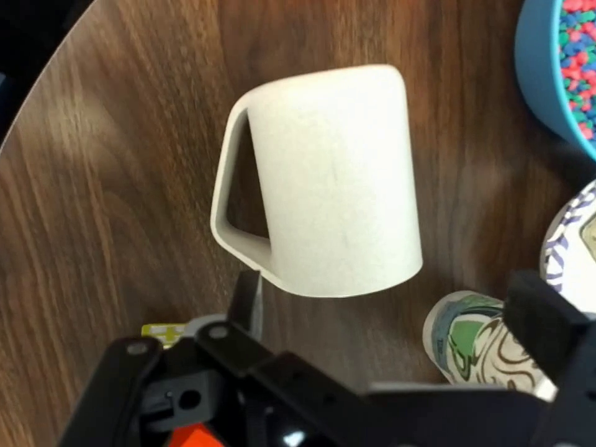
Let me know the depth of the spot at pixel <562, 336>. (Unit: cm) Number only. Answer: 12.6
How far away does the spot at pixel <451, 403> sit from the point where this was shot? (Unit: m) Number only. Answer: 0.090
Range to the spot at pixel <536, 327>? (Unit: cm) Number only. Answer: 13.9
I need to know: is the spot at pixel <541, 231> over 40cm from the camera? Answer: No.
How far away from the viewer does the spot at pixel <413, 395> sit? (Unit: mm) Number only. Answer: 93
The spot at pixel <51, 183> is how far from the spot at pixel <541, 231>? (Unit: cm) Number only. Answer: 32.4
